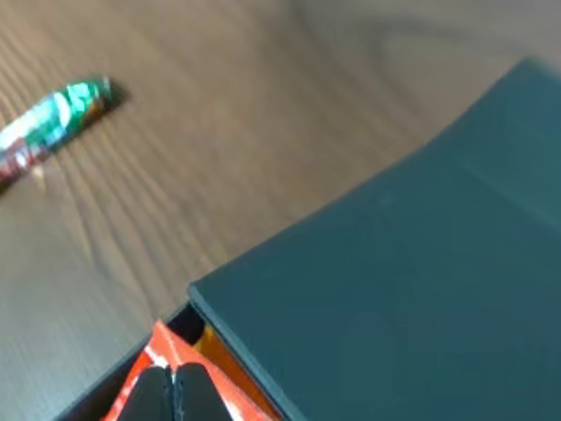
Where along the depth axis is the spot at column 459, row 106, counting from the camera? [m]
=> 0.372 m
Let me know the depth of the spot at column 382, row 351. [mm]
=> 266 mm
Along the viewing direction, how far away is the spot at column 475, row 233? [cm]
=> 32.1 cm
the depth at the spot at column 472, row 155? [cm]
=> 35.5 cm
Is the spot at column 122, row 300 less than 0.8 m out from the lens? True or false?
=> True
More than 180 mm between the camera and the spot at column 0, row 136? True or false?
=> True
